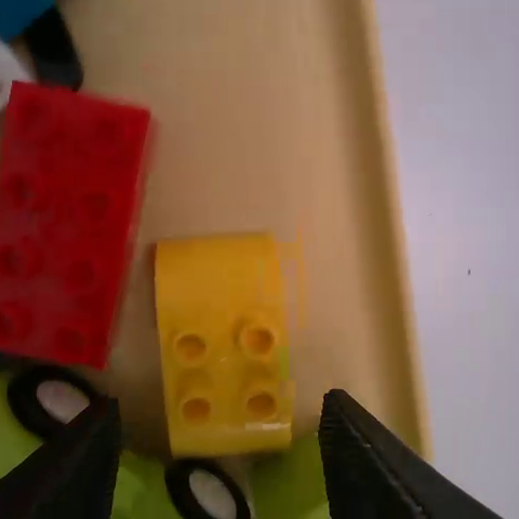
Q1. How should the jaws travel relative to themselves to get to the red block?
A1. 0.038 m to the left, 0.038 m up, 0.023 m forward.

